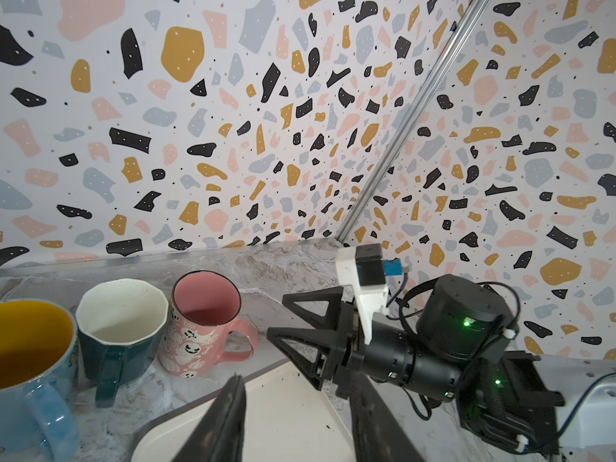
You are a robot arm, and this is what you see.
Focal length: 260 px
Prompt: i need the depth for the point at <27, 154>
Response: 31.7 cm.

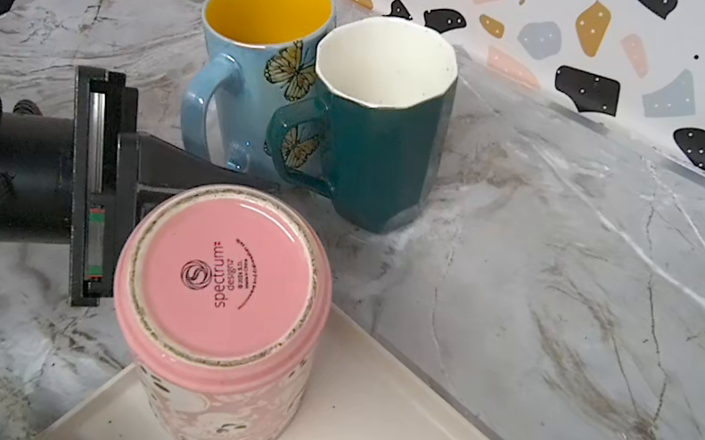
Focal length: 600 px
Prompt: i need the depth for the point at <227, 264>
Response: 24.8 cm.

